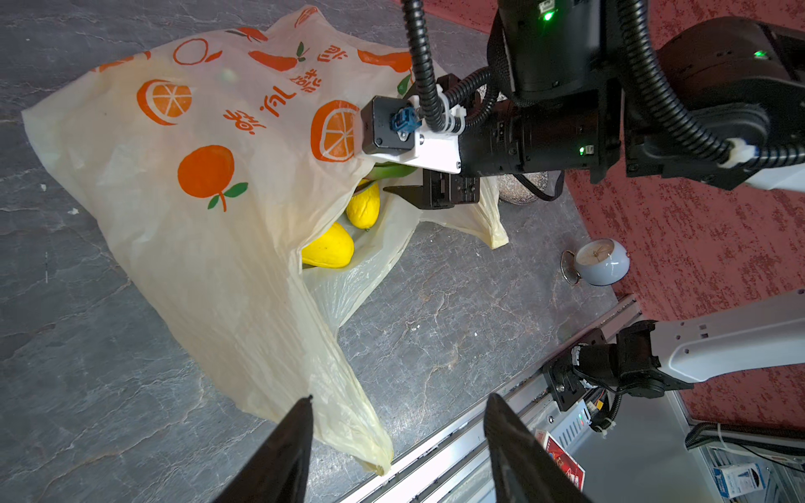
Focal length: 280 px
(1) In the camera's view, would moving the gripper a little to the left bring it sideways nearer to the yellow fruit located at (331, 250)?
(1) no (2) yes
Solution: (2) yes
(2) If you faced the camera, which of your ears, left or right, would be nearer to the plastic bag located at (199, 142)?
(1) right (2) left
Solution: (1) right
(3) I want a half-size crop that excludes the part of the plastic bag located at (199, 142). Which half do I discard, right or left?
(1) right (2) left
Solution: (2) left
